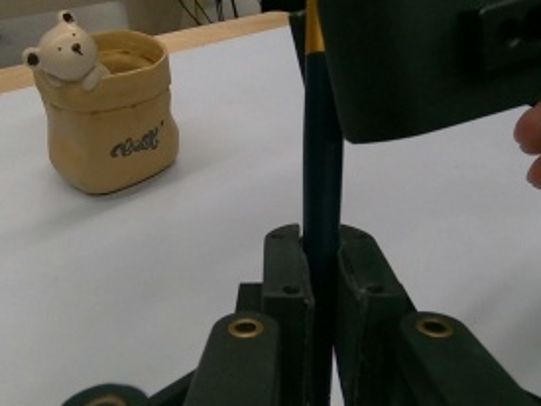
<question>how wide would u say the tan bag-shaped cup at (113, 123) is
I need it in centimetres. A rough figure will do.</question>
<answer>7</answer>
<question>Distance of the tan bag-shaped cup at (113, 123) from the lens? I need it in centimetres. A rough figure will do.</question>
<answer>25</answer>
